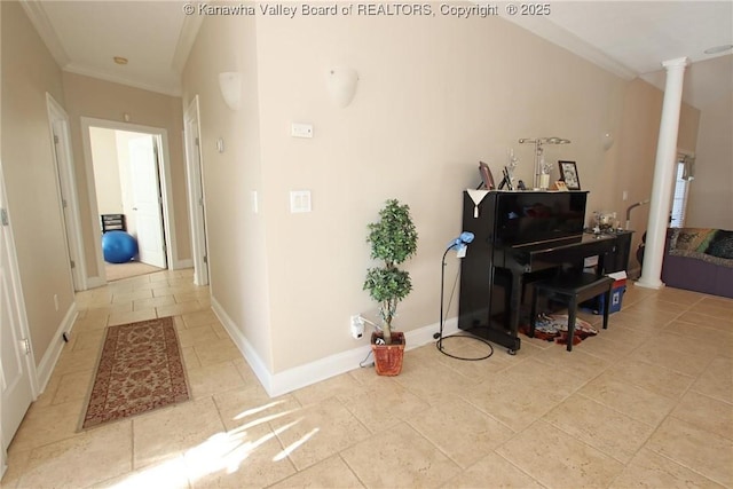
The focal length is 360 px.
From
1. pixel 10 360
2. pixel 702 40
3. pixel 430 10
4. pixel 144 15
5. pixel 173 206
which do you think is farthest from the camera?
pixel 173 206

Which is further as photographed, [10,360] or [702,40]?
[702,40]

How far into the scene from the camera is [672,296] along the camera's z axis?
396 centimetres

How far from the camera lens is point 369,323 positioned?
242cm

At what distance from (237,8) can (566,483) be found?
2827 millimetres

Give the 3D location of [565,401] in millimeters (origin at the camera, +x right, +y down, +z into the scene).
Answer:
(1126, 889, 2041)

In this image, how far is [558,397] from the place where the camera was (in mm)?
2072

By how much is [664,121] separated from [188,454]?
535 centimetres

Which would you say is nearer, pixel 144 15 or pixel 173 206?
pixel 144 15

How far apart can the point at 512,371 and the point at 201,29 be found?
3470mm

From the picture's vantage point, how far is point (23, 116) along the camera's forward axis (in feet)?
8.25

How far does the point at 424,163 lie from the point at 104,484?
7.82ft

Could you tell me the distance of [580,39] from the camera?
3301mm

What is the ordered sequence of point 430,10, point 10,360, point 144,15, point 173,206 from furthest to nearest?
1. point 173,206
2. point 144,15
3. point 430,10
4. point 10,360

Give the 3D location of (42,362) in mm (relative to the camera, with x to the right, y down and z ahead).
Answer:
(-2040, 744, 2271)

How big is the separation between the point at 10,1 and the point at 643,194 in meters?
7.13

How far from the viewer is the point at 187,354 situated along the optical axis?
2631 mm

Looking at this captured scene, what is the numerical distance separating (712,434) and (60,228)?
4.77 meters

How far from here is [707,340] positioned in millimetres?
2832

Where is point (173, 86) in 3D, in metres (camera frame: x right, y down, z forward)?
(-2.53, -2.07, 4.72)

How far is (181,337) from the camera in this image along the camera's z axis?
2932 millimetres

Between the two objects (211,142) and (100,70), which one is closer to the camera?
(211,142)

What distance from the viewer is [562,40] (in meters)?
3.23
